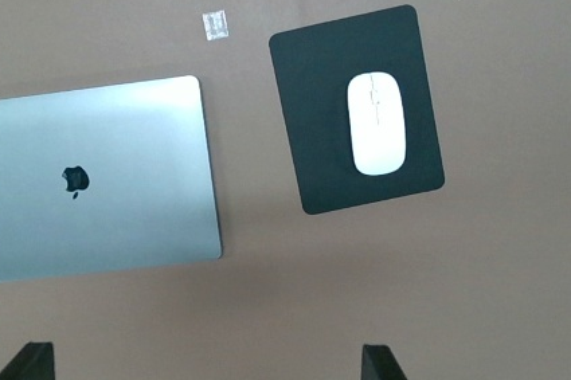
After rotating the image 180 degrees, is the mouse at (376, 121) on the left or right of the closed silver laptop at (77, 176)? left
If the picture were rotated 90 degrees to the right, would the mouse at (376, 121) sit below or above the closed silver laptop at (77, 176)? below
